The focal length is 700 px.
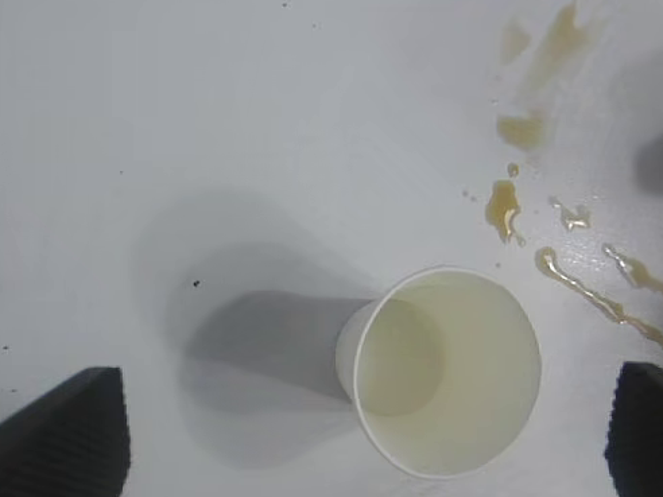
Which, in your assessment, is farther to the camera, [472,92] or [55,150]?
[472,92]

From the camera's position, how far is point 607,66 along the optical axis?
13.59 inches

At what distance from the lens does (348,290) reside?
0.309 m

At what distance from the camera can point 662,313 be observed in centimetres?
33.9

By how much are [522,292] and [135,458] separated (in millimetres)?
184

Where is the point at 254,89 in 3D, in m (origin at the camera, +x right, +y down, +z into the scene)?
(-0.034, -0.070, 0.309)

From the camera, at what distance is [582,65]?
34.3cm

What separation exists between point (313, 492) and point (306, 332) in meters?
0.068

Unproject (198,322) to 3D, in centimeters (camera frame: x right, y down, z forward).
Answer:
(-5.5, 3.1, 29.4)

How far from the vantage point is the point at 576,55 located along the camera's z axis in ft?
1.123

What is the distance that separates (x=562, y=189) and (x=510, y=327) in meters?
0.111

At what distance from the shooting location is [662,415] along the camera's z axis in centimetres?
10.2

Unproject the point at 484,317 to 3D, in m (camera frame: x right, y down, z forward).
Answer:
(0.060, 0.027, 0.270)

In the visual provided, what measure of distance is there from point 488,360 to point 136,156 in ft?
0.549

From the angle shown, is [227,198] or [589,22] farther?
[589,22]

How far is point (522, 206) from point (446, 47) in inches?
3.30

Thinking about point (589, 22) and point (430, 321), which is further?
point (589, 22)

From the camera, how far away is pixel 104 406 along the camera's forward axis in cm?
11.5

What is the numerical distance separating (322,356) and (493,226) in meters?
0.101

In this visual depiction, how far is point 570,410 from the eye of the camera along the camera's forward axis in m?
0.325

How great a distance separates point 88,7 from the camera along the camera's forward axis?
0.977 ft
